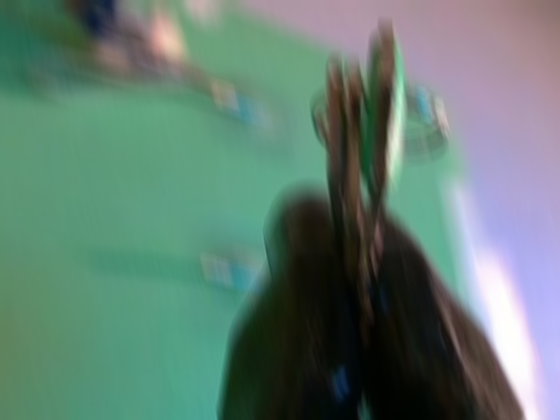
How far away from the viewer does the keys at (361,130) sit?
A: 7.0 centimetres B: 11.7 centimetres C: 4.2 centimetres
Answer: A: 7.0 centimetres
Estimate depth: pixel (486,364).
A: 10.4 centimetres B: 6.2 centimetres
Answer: B: 6.2 centimetres
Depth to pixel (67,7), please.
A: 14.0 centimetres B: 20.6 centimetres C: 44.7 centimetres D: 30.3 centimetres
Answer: B: 20.6 centimetres
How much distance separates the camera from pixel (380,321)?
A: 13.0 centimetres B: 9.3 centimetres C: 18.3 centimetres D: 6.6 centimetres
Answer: D: 6.6 centimetres
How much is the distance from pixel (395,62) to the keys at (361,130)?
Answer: 1.1 centimetres
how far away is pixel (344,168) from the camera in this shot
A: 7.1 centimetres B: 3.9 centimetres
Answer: A: 7.1 centimetres
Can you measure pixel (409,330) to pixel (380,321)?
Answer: 0.5 centimetres
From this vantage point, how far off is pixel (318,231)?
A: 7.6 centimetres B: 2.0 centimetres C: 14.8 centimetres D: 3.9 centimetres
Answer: A: 7.6 centimetres
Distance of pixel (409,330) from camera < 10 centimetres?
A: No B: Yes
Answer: B: Yes
